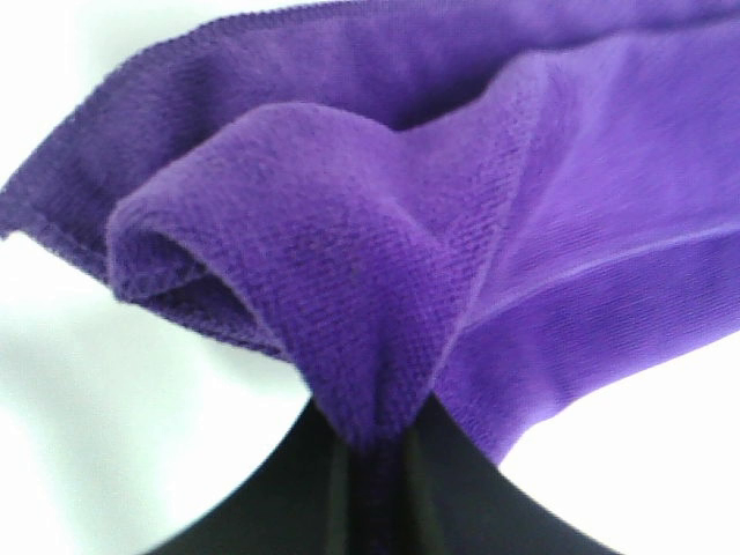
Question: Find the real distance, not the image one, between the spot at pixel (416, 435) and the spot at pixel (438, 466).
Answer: As the crow flies, the spot at pixel (416, 435) to the spot at pixel (438, 466) is 0.9 cm.

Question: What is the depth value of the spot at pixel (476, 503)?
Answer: The distance from the camera to the spot at pixel (476, 503) comes out to 6.9 cm.

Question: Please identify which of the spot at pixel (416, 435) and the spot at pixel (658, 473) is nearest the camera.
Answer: Depth-wise, of the spot at pixel (416, 435) and the spot at pixel (658, 473), the nearer is the spot at pixel (416, 435).

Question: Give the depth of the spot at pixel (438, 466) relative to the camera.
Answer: The range from the camera to the spot at pixel (438, 466) is 7.8 cm.

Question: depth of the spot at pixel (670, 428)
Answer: The distance from the camera to the spot at pixel (670, 428) is 22.0 cm.

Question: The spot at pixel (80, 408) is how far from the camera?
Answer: Measured from the camera, the spot at pixel (80, 408) is 16.6 cm away.

